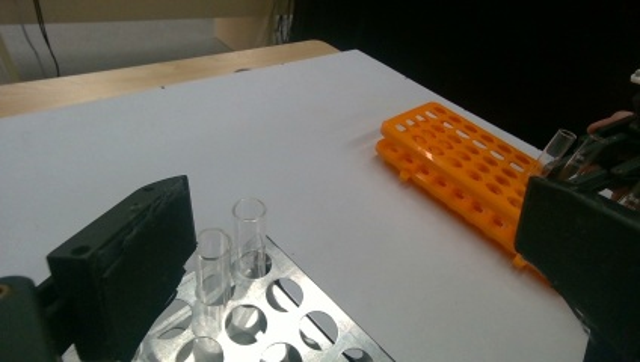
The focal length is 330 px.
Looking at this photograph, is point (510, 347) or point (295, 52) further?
point (295, 52)

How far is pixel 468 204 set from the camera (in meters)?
0.330

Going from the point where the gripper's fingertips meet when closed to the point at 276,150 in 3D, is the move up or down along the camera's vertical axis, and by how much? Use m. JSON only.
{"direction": "up", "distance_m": 0.036}

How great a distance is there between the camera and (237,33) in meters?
2.017

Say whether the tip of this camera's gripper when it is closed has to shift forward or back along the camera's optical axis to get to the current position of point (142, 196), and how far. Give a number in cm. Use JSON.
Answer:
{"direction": "back", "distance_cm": 3.6}

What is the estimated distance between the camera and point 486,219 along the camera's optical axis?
0.321m

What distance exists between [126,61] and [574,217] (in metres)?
2.077

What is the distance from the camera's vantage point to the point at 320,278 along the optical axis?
0.259 meters

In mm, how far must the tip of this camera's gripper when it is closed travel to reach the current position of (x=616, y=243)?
69

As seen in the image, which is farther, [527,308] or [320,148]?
[320,148]

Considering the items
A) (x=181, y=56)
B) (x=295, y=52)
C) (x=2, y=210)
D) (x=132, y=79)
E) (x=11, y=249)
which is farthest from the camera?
(x=181, y=56)

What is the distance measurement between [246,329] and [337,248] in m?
0.146

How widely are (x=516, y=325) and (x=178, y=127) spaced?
374 mm

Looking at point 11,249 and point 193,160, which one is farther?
point 193,160

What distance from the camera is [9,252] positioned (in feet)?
0.728

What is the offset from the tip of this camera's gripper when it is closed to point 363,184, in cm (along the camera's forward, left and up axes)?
(24.3, -3.6, -0.2)

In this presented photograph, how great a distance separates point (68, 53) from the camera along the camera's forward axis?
1.657 m

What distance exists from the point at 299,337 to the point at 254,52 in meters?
0.556

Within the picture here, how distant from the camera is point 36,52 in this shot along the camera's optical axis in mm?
1238

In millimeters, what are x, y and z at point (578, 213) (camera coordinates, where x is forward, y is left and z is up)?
(69, -55, -7)

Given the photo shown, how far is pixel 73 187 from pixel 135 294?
0.883 ft

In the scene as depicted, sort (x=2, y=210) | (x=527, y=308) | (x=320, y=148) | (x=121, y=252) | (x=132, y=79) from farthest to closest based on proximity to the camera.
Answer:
(x=132, y=79)
(x=320, y=148)
(x=527, y=308)
(x=2, y=210)
(x=121, y=252)

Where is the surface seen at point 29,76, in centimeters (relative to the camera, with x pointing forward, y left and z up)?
(127.9, 114.2, 41.3)

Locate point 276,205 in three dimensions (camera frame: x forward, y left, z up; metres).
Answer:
(0.306, 0.040, -0.023)

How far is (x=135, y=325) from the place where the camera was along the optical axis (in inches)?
2.54

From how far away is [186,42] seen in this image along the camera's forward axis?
6.676ft

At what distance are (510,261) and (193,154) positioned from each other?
33.2cm
